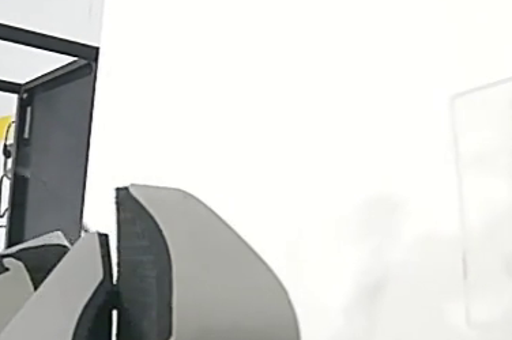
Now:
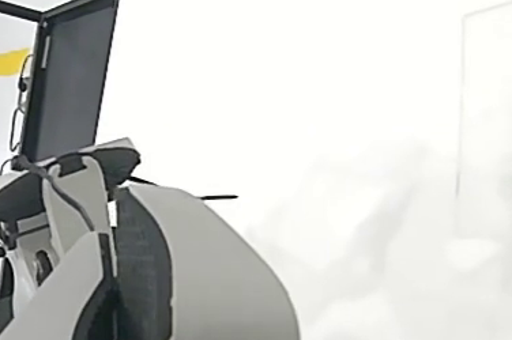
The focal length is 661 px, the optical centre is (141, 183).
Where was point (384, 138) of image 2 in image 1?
[380, 215]
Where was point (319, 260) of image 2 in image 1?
out of view
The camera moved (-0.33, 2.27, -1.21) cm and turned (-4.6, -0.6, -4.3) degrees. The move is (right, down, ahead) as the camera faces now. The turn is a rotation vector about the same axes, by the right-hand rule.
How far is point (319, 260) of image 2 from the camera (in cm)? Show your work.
Same point in image 1: out of view, so can't triangulate
Depth ≈ 37.5 cm
